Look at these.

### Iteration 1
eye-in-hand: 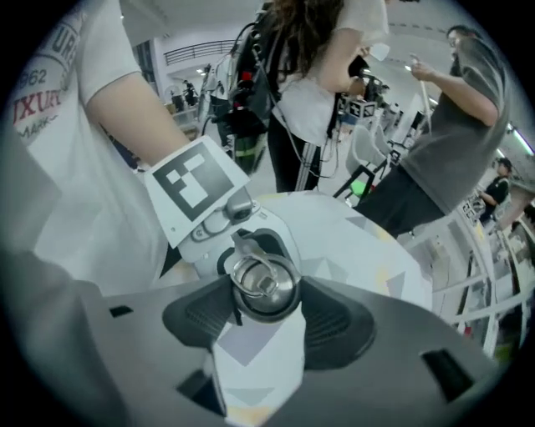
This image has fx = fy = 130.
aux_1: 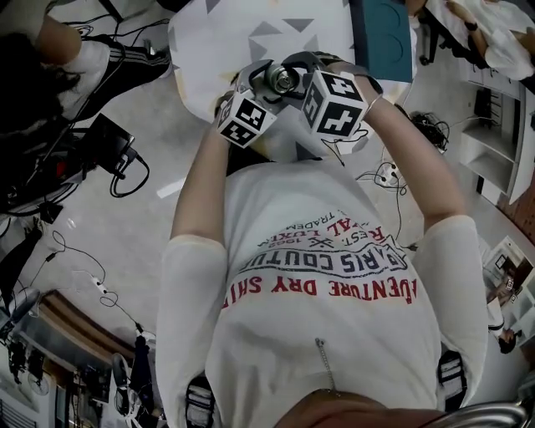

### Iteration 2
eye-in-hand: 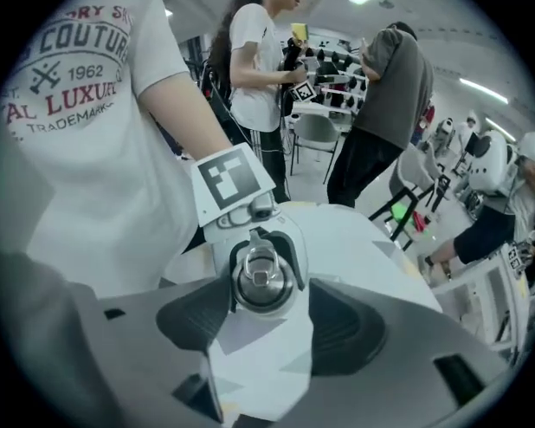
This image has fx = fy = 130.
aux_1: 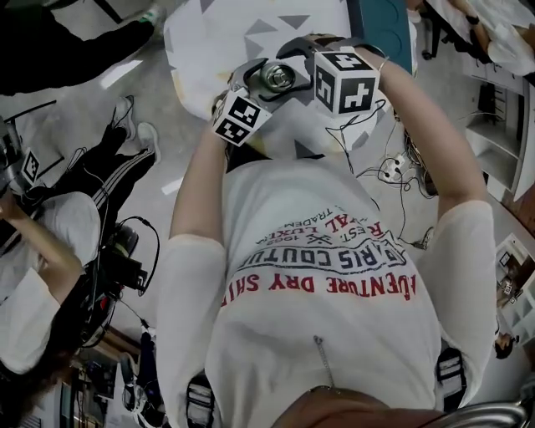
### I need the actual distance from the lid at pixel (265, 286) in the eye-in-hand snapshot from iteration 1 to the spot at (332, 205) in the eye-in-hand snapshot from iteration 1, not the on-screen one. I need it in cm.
28.8

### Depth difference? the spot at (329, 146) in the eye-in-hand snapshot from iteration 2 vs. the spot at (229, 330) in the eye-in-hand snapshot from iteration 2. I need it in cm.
98.4

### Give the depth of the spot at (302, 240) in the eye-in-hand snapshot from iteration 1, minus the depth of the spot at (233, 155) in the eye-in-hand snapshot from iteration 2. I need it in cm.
14.5

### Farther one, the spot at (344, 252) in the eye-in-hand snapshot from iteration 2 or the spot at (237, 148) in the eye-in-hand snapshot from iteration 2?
spot at (344, 252) in the eye-in-hand snapshot from iteration 2

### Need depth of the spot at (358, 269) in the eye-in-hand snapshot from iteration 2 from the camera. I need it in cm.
21.0

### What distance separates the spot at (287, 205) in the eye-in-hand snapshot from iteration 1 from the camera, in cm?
30.4

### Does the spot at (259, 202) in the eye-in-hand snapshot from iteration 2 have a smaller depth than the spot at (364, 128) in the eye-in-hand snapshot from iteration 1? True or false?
true

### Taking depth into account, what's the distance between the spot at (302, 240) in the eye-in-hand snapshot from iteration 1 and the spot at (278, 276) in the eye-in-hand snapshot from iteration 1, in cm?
15.6

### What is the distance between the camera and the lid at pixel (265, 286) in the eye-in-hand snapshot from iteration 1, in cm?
9.0

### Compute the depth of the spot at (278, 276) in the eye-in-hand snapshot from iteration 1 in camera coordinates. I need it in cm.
10.4

